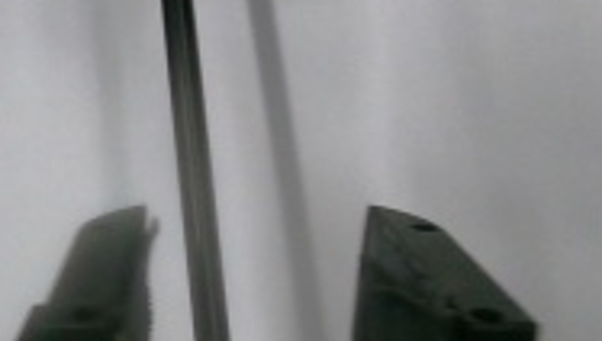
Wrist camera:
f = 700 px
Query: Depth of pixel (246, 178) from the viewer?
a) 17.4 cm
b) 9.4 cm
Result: a)
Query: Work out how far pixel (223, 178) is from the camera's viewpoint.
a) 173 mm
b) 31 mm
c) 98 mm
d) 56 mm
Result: a)
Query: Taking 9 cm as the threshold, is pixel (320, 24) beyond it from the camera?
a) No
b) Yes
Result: b)
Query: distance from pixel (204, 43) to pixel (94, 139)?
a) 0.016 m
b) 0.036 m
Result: b)
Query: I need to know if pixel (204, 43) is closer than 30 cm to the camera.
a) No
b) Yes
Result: b)
